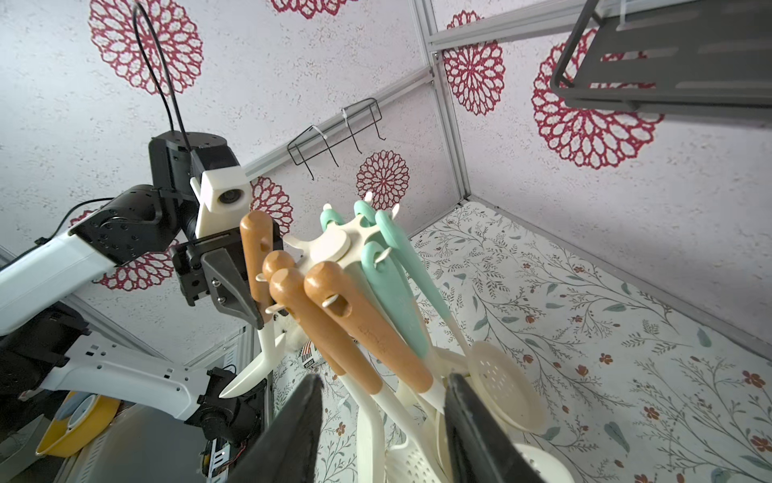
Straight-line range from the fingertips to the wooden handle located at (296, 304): 6.3cm.
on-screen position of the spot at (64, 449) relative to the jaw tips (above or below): Below.
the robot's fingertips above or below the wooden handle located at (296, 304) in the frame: Below.
